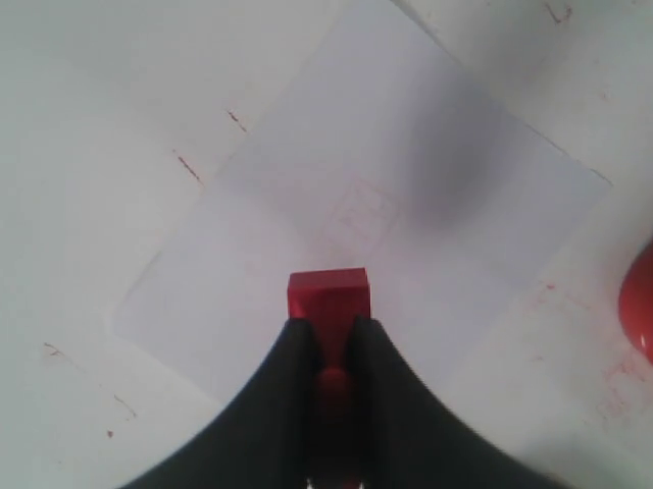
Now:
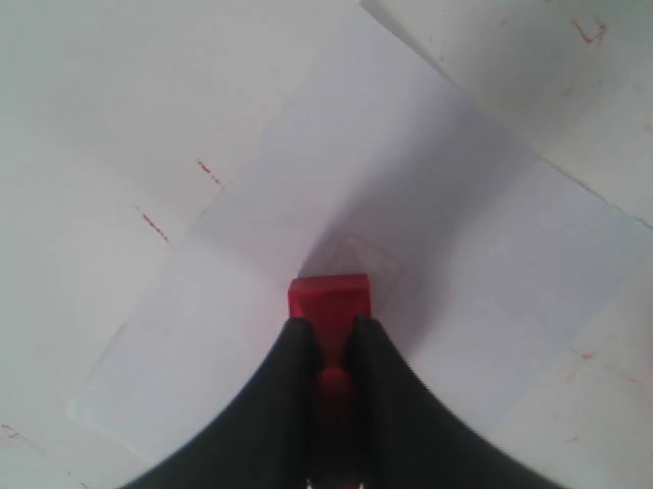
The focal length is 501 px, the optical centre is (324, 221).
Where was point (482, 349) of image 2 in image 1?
[462, 280]
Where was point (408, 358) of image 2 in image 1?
[401, 286]
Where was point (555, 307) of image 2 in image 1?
[524, 245]
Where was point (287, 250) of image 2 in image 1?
[301, 191]
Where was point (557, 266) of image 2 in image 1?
[527, 210]
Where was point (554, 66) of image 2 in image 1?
[529, 41]
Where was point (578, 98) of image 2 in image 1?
[548, 68]
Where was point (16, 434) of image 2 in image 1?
[55, 350]
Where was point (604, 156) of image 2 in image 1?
[568, 118]
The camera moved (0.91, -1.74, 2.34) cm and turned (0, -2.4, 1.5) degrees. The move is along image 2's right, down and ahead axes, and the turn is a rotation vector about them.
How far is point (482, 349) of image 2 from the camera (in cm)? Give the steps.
In image 1: (462, 280)
Lens distortion: small
Without the rotation = (462, 280) rotated by (0, 2.4, -1.5) degrees = (486, 277)
Shift in y = 277 - 349 = -72 px
Pixels from centre = 277 - 221 = 56 px
Depth = (focal length * move down - pixels from centre * move ahead) / shift = (501 * (-1.74) - 56 * 2.34) / (-72) = (-871.74 - 131.04) / (-72) = -1002.78 / (-72) = 13.9 cm
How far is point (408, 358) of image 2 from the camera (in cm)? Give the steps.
In image 1: (401, 286)
Lens distortion: small
Without the rotation = (401, 286) rotated by (0, 2.4, -1.5) degrees = (424, 284)
Shift in y = 284 - 358 = -74 px
Pixels from centre = 284 - 221 = 63 px
Depth = (focal length * move down - pixels from centre * move ahead) / shift = (501 * (-1.74) - 63 * 2.34) / (-74) = (-871.74 - 147.42) / (-74) = -1019.16 / (-74) = 13.8 cm
